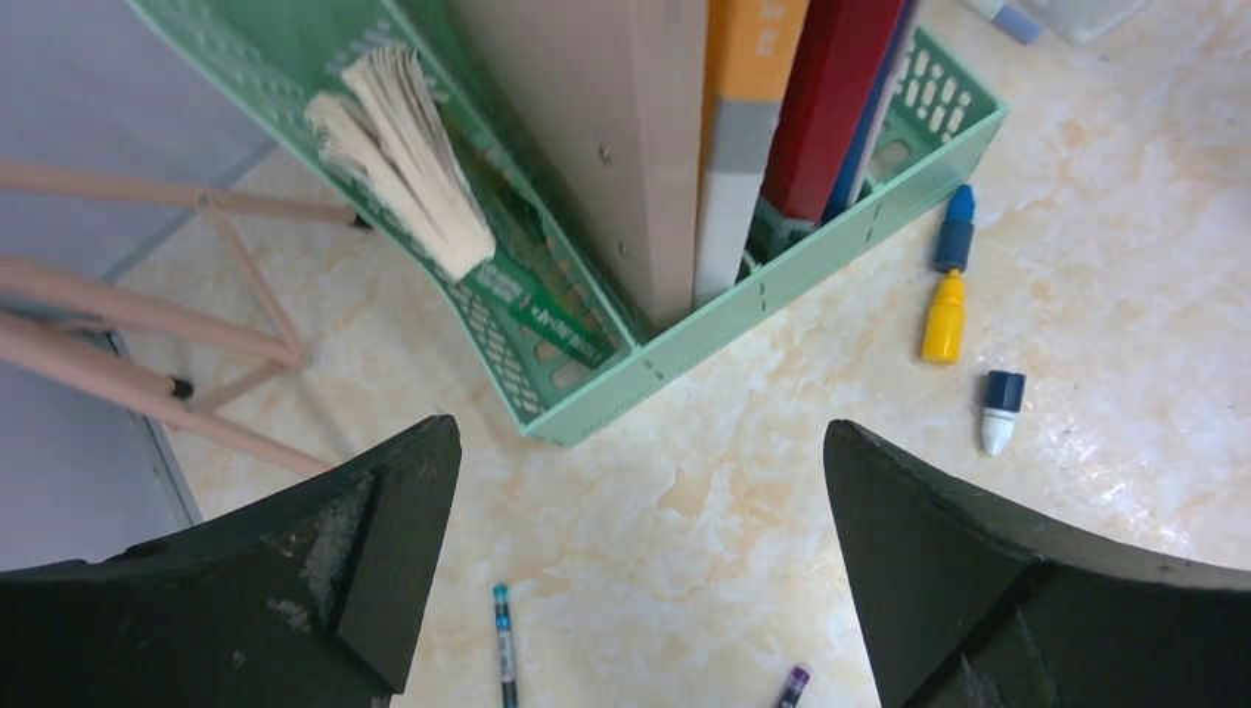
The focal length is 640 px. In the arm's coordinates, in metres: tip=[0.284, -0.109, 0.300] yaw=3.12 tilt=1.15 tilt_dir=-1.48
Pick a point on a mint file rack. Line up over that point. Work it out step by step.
Mint file rack: at (272, 47)
Going straight down, the gripper lands at: (738, 495)
Gap right in the picture ≈ -0.232 m
Gap up in the picture ≈ 0.234 m
Picture right, in the arm's axes = (cos(yaw), sin(yaw)) = (cos(3.12), sin(3.12)) = (-1.000, 0.022)
Picture up, in the arm's axes = (-sin(yaw), cos(yaw)) = (-0.022, -1.000)
Move = gap right × picture right + gap up × picture up = -0.232 × (-1.000, 0.022) + 0.234 × (-0.022, -1.000) = (0.227, -0.239) m
New position = tip + move = (0.284, -0.109) + (0.227, -0.239) = (0.511, -0.348) m
Distance to move = √(0.227² + (-0.239)²) = 0.330 m
Lined up before the move (within 0.02 m)? 0.330 ≥ 0.02, so no
